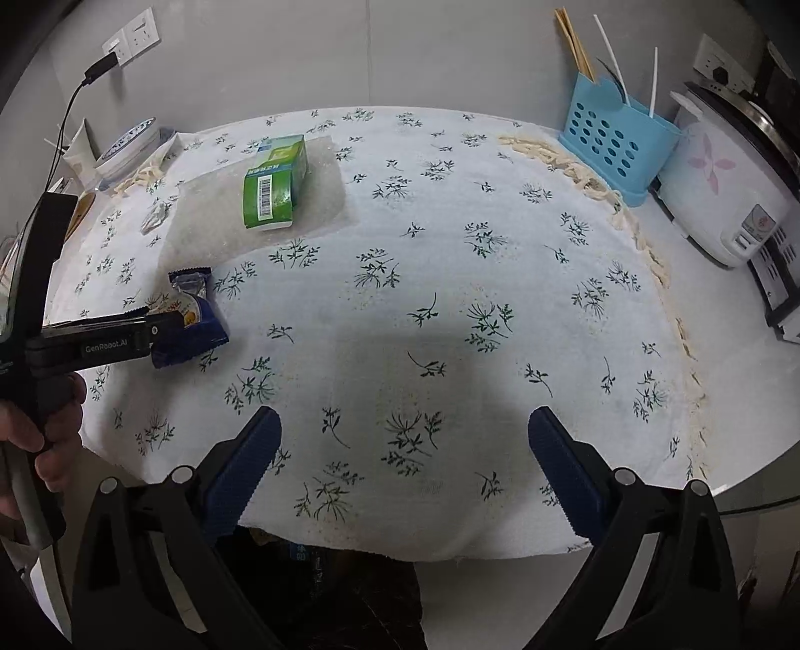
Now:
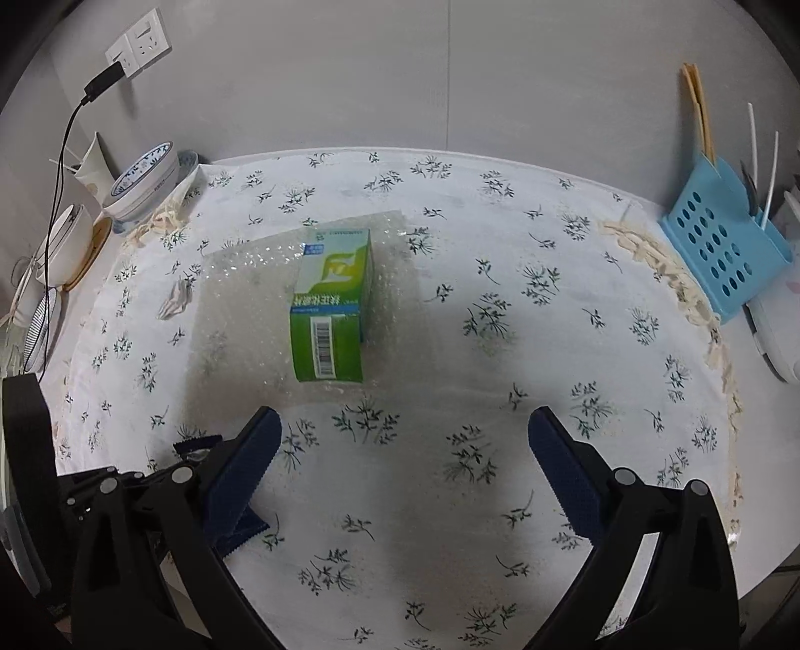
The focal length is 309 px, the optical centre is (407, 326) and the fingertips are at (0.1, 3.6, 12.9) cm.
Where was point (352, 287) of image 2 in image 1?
[288, 159]
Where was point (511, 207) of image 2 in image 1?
[418, 131]
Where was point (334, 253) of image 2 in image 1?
[277, 147]
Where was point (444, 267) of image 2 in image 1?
[361, 165]
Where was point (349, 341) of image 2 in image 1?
[284, 186]
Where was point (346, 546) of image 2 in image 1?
[269, 352]
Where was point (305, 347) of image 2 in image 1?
[252, 199]
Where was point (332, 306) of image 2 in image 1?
[273, 169]
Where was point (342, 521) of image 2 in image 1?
[268, 330]
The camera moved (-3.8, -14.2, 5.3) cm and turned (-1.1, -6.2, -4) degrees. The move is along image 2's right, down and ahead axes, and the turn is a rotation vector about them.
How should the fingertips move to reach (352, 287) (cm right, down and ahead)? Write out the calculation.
In image 1: (288, 159)
Lens distortion: too large to triangulate
Depth by eye ≈ 19.6 cm
Right of the camera = (x − centre x) × depth ÷ focal length = (352 − 407) × 19.6 ÷ 309 = -3.5 cm
Down from the camera = (y − centre y) × depth ÷ focal length = (287 − 326) × 19.6 ÷ 309 = -2.5 cm
From the fingertips = (right, down, depth) − fingertips = (-3.5, -2.5, 19.6) − (0.1, 3.6, 12.9) = (-3.6, -6.1, 6.7) cm
Between the fingers? no
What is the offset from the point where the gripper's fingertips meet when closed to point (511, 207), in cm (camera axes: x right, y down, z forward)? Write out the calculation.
In image 1: (418, 131)
Lens distortion: too large to triangulate
Depth by eye ≈ 29.8 cm
Right of the camera ≈ 11.0 cm
Down from the camera ≈ -12.7 cm
From the fingertips = (right, down, depth) − fingertips = (11.0, -12.7, 29.8) − (0.1, 3.6, 12.9) = (10.9, -16.3, 16.9) cm
Between the fingers? no
